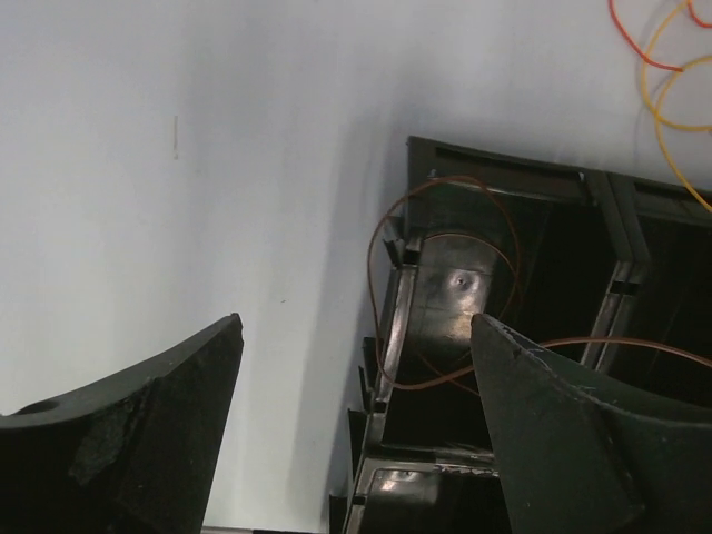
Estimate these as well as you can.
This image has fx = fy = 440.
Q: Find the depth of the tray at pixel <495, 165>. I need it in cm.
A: 24.8cm
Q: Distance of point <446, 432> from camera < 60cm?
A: yes
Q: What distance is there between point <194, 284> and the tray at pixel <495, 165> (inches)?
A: 8.2in
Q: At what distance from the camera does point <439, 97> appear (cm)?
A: 26.7cm
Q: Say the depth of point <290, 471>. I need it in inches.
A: 13.9in
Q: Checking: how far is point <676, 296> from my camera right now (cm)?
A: 31.9cm
